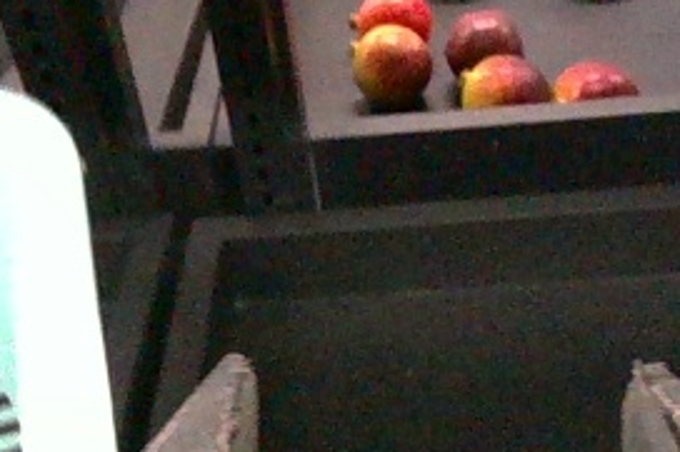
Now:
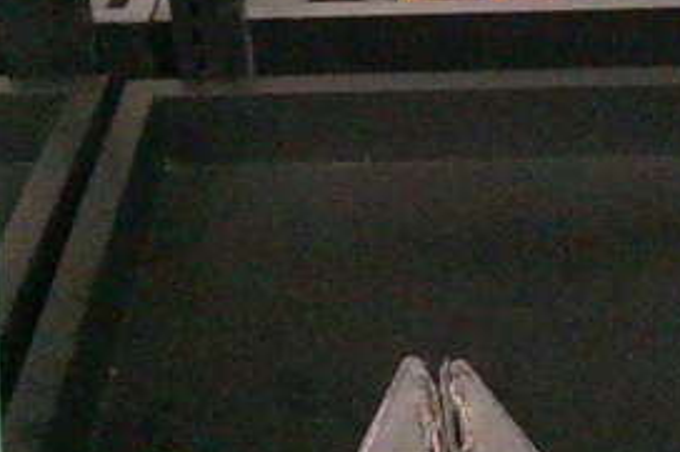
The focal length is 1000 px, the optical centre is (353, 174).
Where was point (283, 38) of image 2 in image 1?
[350, 161]
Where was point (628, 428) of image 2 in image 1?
out of view
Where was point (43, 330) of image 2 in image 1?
out of view
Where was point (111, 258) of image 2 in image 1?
hidden
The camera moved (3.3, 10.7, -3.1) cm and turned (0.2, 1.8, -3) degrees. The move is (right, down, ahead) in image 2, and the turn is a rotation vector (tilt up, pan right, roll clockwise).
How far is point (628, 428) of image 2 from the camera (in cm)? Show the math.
In image 1: out of view, so can't triangulate
Estimated depth ≈ 59.3 cm
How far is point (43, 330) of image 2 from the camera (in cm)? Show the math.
In image 1: out of view, so can't triangulate
Estimated depth ≈ 58.4 cm
